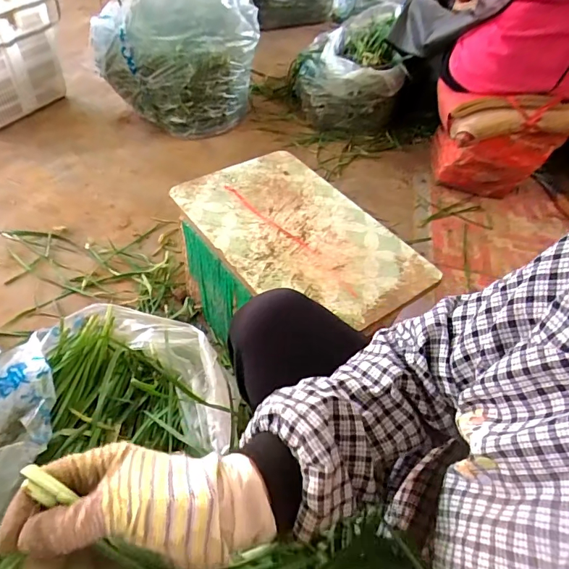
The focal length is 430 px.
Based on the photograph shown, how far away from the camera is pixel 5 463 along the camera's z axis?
509 millimetres

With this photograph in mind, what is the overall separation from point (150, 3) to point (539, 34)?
125.7 cm

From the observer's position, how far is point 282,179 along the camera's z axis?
93.6 centimetres

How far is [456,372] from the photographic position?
32.7 cm

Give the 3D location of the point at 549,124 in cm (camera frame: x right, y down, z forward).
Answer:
(76.4, -46.3, 123.7)

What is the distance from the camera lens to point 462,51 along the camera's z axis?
1.272m

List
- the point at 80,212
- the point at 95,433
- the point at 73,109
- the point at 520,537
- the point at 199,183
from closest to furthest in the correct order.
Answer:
the point at 520,537 → the point at 95,433 → the point at 199,183 → the point at 80,212 → the point at 73,109

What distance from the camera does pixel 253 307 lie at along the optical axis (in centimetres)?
52.0

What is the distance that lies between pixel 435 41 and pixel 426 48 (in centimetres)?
3.4

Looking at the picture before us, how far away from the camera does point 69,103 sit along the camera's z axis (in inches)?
77.57

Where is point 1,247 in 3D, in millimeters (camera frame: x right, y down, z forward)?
(-773, -102, 1171)

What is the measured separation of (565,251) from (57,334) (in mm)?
711

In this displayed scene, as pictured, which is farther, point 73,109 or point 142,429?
point 73,109

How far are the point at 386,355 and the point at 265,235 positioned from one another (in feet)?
1.577

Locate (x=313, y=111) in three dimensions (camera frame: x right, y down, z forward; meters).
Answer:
(0.127, -0.749, 1.851)

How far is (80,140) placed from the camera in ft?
5.214

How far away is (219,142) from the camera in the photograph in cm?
175.3

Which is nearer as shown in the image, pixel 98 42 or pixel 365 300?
pixel 365 300

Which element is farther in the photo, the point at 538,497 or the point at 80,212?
the point at 80,212

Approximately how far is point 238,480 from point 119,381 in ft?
1.654

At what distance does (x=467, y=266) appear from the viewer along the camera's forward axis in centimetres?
122.7

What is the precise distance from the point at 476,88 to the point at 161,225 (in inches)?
41.65

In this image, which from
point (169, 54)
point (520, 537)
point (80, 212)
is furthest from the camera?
point (169, 54)
